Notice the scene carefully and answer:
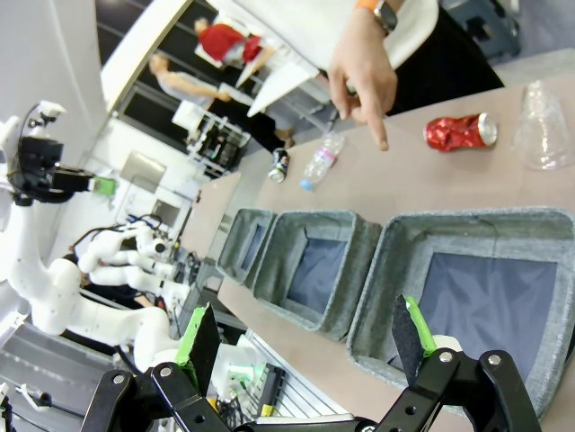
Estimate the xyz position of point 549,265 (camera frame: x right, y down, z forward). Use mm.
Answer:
(312, 50, 294)

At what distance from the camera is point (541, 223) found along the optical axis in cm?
28.2

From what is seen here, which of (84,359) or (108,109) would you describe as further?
(108,109)

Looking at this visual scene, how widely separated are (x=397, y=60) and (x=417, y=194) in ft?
1.104

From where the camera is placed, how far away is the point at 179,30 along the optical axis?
5.672m

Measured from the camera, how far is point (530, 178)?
363mm

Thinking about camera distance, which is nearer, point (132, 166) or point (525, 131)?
point (525, 131)

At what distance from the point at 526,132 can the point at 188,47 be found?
6.860 meters

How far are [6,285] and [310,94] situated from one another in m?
4.462

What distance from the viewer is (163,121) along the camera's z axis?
21.069ft

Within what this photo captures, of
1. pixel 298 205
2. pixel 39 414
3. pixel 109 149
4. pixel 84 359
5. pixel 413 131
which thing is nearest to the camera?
pixel 413 131

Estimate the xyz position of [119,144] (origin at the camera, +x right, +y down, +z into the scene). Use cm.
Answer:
(-337.2, -161.0, 596.3)

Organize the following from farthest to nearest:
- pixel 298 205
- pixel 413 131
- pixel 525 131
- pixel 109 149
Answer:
pixel 109 149 > pixel 298 205 > pixel 413 131 > pixel 525 131

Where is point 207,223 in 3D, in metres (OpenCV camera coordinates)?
(-0.538, -0.001, 2.255)

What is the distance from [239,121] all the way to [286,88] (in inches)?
55.70

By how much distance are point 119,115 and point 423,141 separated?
6858 millimetres

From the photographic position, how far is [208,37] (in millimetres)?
4439

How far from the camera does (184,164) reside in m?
6.593

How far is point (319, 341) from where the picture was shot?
61.2cm

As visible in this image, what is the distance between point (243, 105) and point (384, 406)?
138.33 inches

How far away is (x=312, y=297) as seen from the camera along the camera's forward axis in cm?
68.5

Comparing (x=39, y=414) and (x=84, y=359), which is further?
(x=84, y=359)

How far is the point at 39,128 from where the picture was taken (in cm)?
41.3
